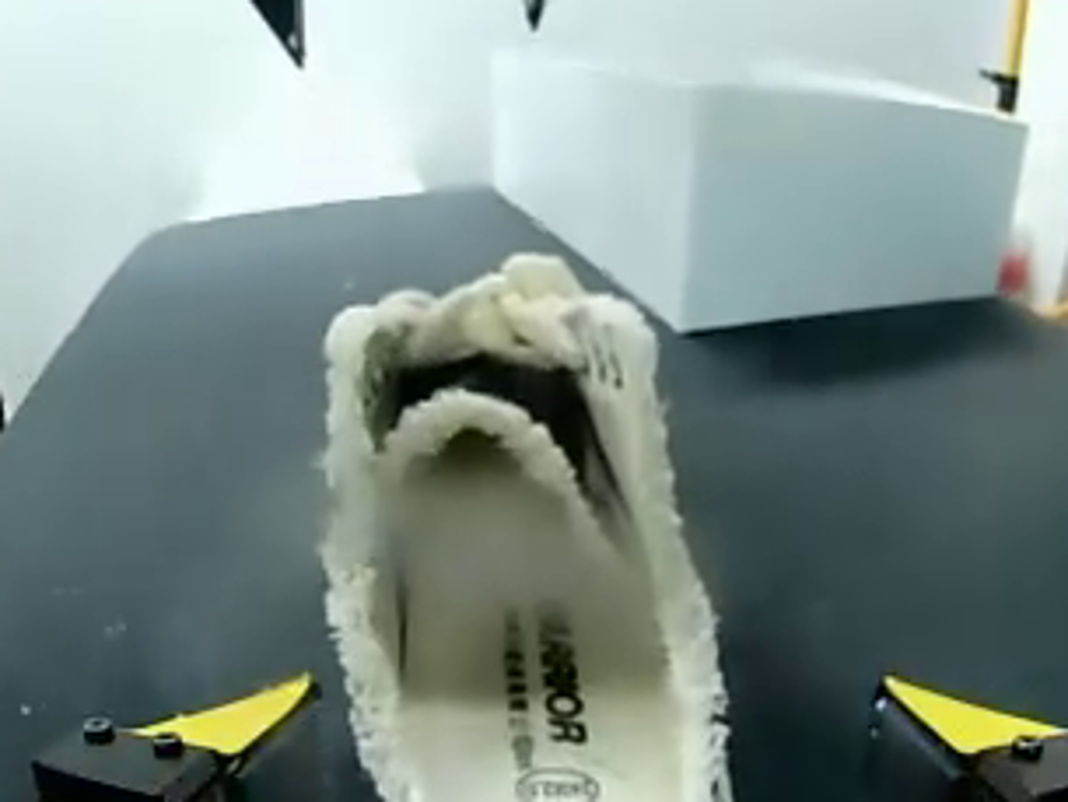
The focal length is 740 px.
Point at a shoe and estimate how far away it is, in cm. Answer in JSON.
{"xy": [488, 436], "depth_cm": 17.5}
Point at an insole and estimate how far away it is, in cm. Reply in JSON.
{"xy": [551, 751], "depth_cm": 14.8}
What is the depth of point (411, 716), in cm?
14.9
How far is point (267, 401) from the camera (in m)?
0.333
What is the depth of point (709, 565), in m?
0.249
